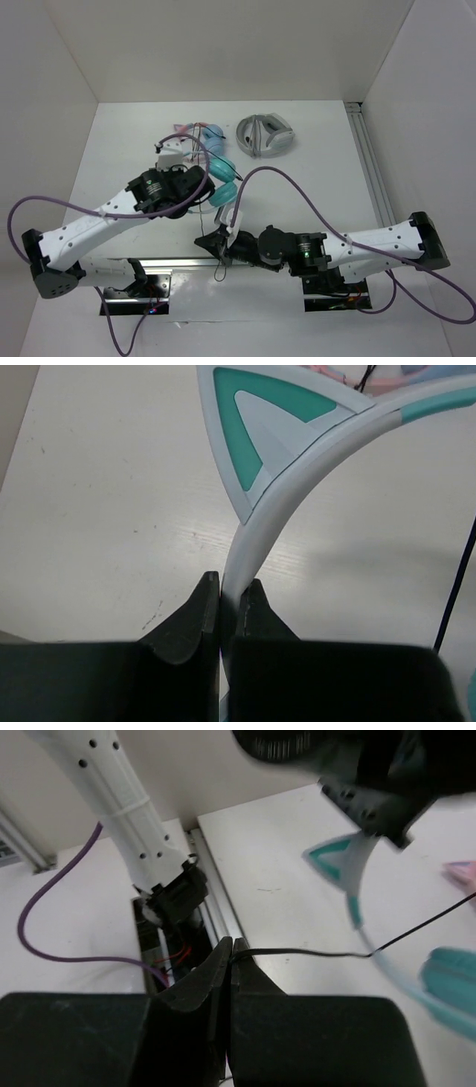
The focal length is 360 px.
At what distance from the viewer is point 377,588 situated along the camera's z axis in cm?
36.2

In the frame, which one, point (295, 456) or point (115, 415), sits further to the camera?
point (115, 415)

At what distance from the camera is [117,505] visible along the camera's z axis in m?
0.444

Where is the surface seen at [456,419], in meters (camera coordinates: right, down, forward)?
(0.230, -0.131, 0.368)

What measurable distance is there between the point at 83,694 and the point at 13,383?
22.46 inches

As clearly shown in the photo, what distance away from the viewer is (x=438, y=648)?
0.340m

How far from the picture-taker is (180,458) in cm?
43.4

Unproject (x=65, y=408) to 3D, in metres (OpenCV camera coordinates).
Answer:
(-0.231, -0.181, 0.484)

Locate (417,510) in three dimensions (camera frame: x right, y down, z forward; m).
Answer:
(0.185, -0.034, 0.364)

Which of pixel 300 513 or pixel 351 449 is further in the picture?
pixel 300 513

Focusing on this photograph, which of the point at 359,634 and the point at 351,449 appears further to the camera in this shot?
the point at 359,634

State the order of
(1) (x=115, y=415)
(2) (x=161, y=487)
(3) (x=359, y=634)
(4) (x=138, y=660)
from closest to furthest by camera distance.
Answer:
(4) (x=138, y=660), (3) (x=359, y=634), (2) (x=161, y=487), (1) (x=115, y=415)

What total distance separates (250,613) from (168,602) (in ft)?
1.069

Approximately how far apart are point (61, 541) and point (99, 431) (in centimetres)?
15.0

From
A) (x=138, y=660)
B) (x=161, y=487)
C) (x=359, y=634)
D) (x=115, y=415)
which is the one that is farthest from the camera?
(x=115, y=415)

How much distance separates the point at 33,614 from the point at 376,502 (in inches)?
16.78

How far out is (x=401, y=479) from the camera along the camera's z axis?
372mm

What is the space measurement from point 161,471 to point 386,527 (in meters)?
0.266

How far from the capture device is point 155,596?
0.416 metres

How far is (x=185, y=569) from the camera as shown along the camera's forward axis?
16.23 inches

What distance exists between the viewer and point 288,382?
0.332 feet

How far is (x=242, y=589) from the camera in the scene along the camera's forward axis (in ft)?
0.402

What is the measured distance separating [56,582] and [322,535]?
327 millimetres
